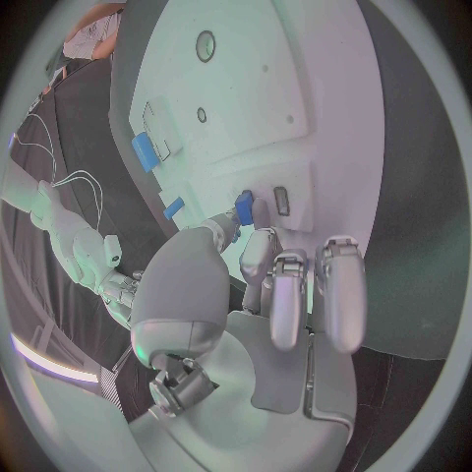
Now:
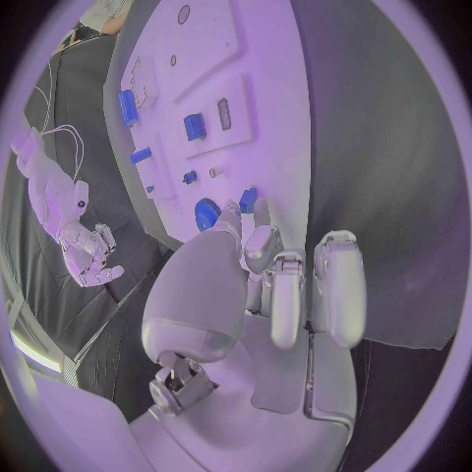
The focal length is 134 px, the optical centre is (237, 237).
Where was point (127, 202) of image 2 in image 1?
[151, 217]
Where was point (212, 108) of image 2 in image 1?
[265, 188]
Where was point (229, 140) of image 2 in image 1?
[285, 223]
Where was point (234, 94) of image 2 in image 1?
[295, 184]
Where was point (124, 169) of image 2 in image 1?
[147, 196]
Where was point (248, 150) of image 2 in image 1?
[303, 231]
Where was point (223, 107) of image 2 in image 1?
[280, 193]
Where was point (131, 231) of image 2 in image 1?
[158, 244]
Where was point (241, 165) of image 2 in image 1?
[294, 240]
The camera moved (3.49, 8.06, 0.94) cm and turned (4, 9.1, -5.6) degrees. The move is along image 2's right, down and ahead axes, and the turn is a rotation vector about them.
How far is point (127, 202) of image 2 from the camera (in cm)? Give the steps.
Match in image 1: (151, 217)
Lens distortion: too large to triangulate
Depth by eye ≈ 85.5 cm
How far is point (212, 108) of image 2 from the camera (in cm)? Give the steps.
Match in image 1: (265, 188)
Lens distortion: too large to triangulate
Depth by eye ≈ 11.2 cm
